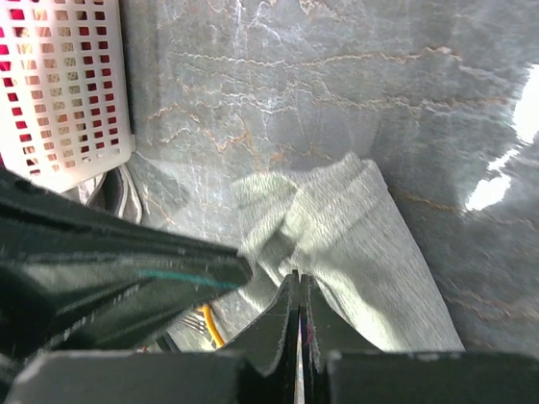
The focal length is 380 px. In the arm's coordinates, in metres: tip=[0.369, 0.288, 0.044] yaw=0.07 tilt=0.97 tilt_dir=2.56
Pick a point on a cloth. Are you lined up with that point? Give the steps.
Cloth: at (330, 223)
Where the gripper would land if lowered straight down: (355, 261)
Gap right in the image ≈ 0.008 m, after correcting for the viewing angle (in raw pixels, the point is left of the landing spot)
Gap up in the image ≈ 0.026 m
Image right, in the arm's axes = (cos(yaw), sin(yaw)) = (cos(0.07), sin(0.07)) = (0.998, 0.070)
Image up, in the arm's axes = (-sin(yaw), cos(yaw)) = (-0.070, 0.998)
Move = gap right × image right + gap up × image up = 0.008 × (0.998, 0.070) + 0.026 × (-0.070, 0.998) = (0.006, 0.027) m
Target = tip + move = (0.369, 0.288) + (0.006, 0.027) = (0.375, 0.315) m
Distance to move = √(0.006² + 0.027²) = 0.028 m
Lined up (within 0.02 m)? 0.028 ≥ 0.02, so no
